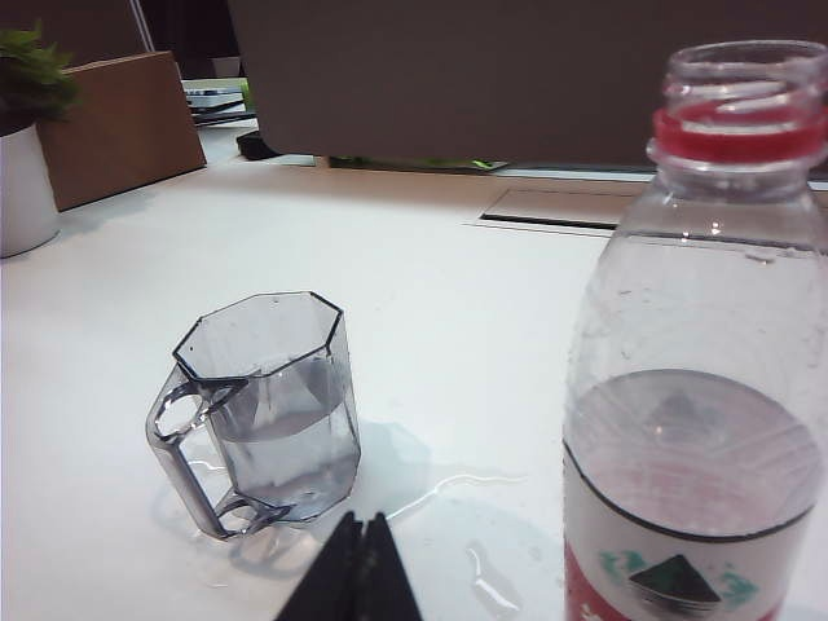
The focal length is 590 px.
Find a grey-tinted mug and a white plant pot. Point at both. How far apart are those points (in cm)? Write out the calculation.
Grey-tinted mug: pixel (251, 388), depth ≈ 25.7 cm
White plant pot: pixel (27, 199), depth ≈ 72.5 cm
Difference across the image ≈ 44.3 cm
Depth difference = 72.5 - 25.7 = 46.8 cm
Straight-line distance = √(difference across the image² + depth difference²) = √(44.3² + 46.8²) = 64.4 cm
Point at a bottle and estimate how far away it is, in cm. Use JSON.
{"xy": [696, 395], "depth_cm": 13.6}
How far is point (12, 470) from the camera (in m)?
0.381
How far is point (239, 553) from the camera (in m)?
0.303
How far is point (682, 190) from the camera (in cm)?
13.7
